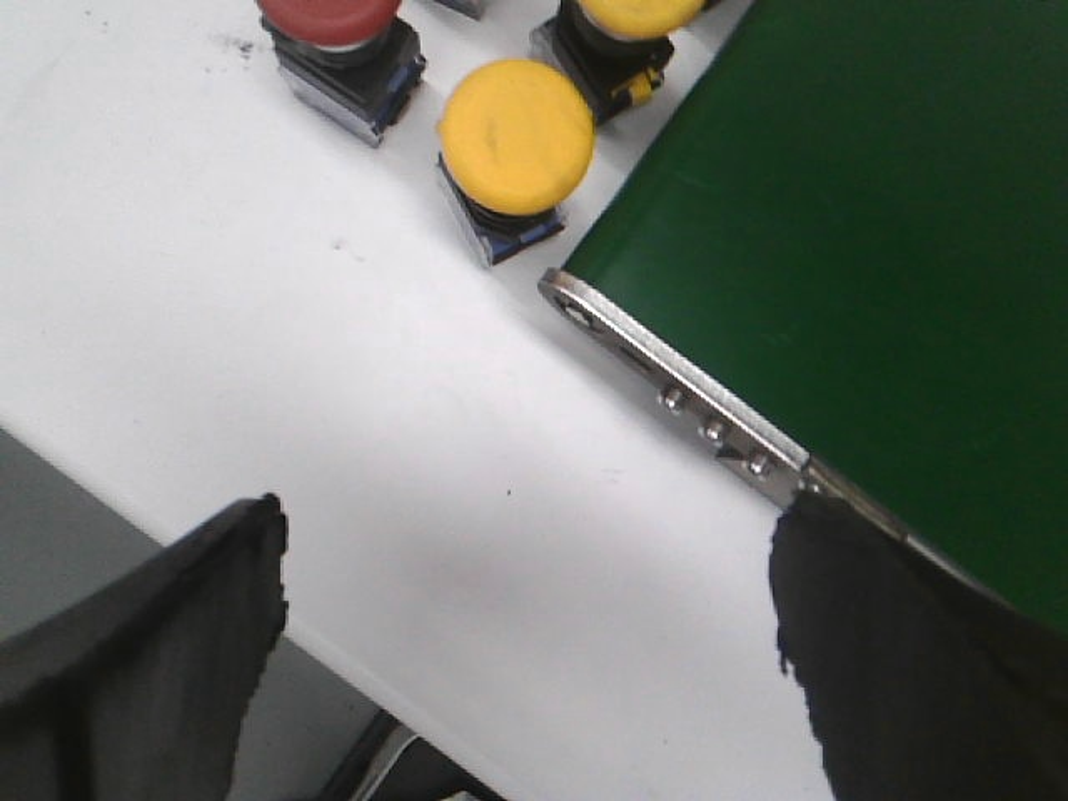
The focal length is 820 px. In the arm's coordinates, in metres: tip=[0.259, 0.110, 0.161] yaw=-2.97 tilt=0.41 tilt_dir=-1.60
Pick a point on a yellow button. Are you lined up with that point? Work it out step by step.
Yellow button: pixel (518, 120)
Where the gripper would land: (478, 487)
Error right in the image ~ 0.003 m
Error up in the image ~ 0.097 m
Image right, in the arm's axes = (cos(yaw), sin(yaw)) = (cos(-2.97), sin(-2.97)) = (-0.985, -0.171)
Image up, in the arm's axes = (-sin(yaw), cos(yaw)) = (0.171, -0.985)
Move = error right * image right + error up * image up = 0.003 * (-0.985, -0.171) + 0.097 * (0.171, -0.985) = (0.014, -0.096) m
Goal = tip + move = (0.259, 0.110) + (0.014, -0.096) = (0.273, 0.014) m
Distance to move = sqrt(0.014**2 + (-0.096)**2) = 0.097 m
Lined up (within 0.02 m)? 0.097 >= 0.02, so no
